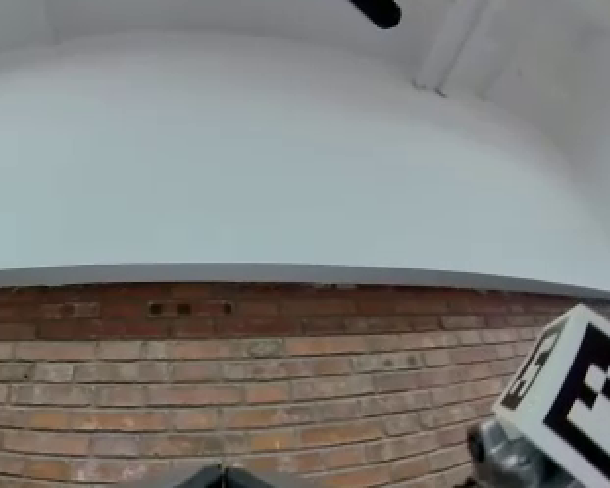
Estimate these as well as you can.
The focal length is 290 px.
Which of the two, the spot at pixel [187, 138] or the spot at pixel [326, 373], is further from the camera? The spot at pixel [187, 138] is farther.
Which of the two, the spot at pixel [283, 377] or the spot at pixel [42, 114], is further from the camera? The spot at pixel [42, 114] is farther.
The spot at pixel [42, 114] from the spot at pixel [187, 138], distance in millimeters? Around 636 millimeters.
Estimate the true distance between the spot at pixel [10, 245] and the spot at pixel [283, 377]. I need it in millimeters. Straight line: 813 millimeters.
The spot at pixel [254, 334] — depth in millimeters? Depth: 755 millimeters.
